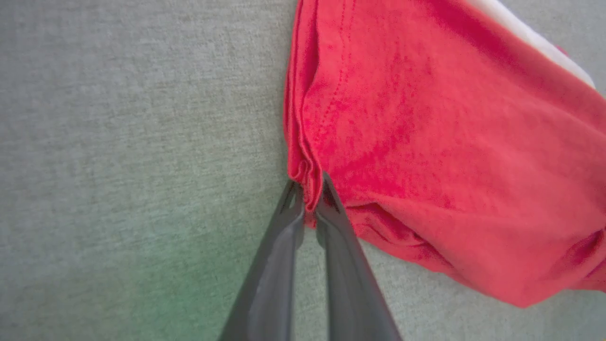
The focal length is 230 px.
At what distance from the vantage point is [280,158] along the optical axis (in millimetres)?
102

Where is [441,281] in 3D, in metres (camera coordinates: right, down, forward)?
(0.080, 0.070, 0.130)

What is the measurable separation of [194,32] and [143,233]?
85 millimetres

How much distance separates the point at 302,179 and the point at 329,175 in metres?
0.02

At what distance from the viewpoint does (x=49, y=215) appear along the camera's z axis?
0.08 meters

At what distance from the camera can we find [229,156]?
97 millimetres

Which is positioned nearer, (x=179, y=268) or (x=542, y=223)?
(x=179, y=268)

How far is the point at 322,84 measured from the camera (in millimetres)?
109

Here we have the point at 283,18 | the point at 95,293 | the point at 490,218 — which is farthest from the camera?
the point at 490,218

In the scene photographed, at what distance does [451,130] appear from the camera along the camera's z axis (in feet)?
0.42

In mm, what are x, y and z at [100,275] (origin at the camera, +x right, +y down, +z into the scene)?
(-76, 44, 84)

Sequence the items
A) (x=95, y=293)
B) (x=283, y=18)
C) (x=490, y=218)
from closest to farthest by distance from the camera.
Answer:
(x=95, y=293), (x=283, y=18), (x=490, y=218)

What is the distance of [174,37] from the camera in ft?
0.31

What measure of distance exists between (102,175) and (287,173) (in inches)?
2.81

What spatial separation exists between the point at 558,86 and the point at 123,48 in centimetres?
25.0

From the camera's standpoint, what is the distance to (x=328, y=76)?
109 mm

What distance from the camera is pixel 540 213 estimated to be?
0.14 metres

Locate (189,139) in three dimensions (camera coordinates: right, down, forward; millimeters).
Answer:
(-46, -9, 94)

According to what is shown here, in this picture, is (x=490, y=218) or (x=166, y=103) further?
(x=490, y=218)

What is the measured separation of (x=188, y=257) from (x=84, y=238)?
38mm

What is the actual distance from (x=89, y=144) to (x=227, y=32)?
0.233 feet

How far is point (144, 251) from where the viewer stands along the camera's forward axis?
0.288 ft

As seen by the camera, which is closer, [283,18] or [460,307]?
[283,18]
